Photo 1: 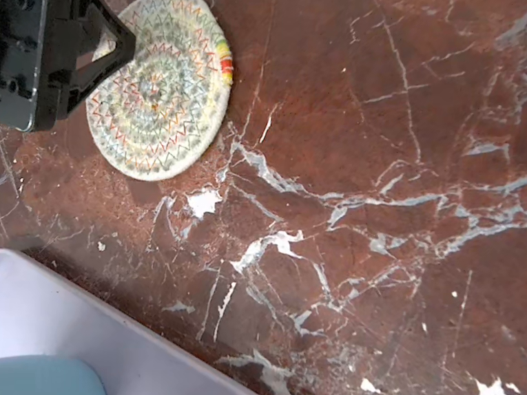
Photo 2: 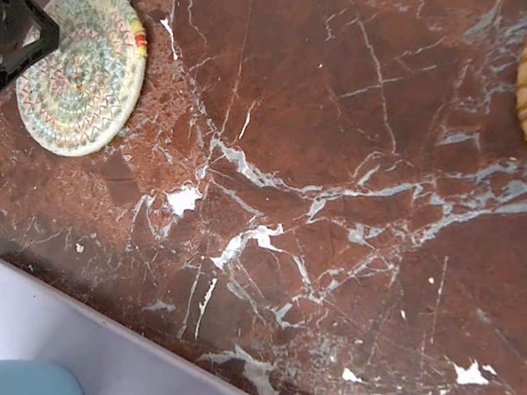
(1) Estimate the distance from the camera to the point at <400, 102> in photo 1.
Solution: 8.6 inches
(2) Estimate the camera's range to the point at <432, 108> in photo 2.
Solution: 8.4 inches
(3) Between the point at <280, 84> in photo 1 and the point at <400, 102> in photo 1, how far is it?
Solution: 2.4 inches
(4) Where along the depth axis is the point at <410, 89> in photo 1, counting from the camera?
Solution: 8.5 inches
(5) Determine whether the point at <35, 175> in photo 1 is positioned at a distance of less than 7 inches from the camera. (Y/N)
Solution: N
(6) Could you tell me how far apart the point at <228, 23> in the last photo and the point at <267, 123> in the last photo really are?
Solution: 2.4 inches
